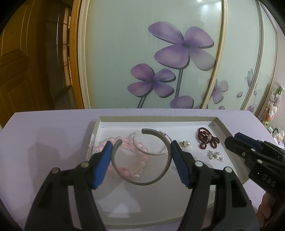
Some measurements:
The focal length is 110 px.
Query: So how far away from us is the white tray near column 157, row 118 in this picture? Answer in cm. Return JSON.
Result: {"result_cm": 23.1}
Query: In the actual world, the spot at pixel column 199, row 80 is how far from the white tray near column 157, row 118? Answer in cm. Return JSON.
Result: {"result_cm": 57.5}
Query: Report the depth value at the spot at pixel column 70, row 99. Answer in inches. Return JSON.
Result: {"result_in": 70.0}
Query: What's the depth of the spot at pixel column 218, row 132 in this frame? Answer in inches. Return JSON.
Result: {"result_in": 9.2}
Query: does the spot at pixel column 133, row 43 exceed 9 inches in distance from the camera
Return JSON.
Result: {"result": true}
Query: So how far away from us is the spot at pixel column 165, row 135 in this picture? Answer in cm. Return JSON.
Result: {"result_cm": 21.6}
